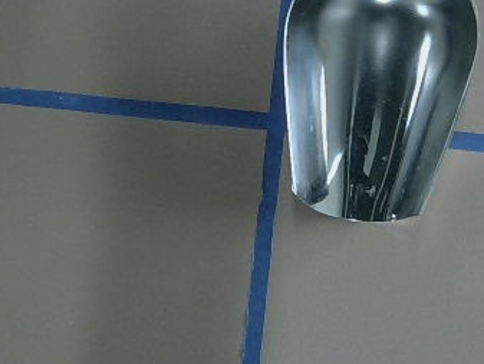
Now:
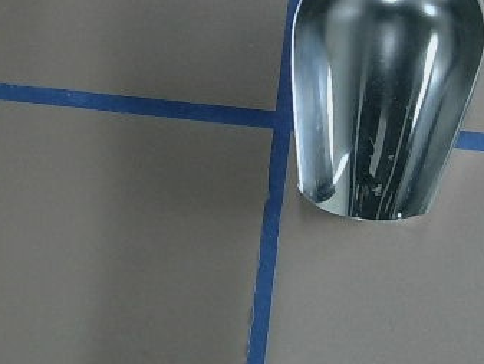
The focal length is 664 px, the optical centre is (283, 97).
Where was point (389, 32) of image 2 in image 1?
[382, 33]
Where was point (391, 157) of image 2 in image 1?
[385, 158]
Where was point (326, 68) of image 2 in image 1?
[319, 69]
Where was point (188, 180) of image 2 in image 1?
[182, 182]
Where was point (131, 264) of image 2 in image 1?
[125, 267]
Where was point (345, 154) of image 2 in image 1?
[338, 155]
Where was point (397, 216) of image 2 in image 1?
[391, 217]
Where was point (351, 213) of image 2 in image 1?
[345, 214]
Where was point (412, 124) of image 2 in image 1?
[406, 124]
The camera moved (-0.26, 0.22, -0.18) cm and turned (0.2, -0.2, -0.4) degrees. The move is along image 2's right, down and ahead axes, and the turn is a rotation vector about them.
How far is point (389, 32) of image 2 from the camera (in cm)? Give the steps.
In image 1: (382, 33)
Lens distortion: small
With the camera's turn undone = (382, 33) rotated by (-0.2, 0.2, 0.4) degrees = (385, 36)
Shift in x = 385 - 389 = -4 px, too small to triangulate
Estimated depth: about 34.6 cm
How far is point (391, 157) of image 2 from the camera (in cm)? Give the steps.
In image 1: (385, 158)
Lens distortion: small
With the camera's turn undone = (385, 158) rotated by (-0.2, 0.2, 0.4) degrees = (387, 161)
Shift in x = 387 - 391 = -4 px, too small to triangulate
Estimated depth: about 35.0 cm
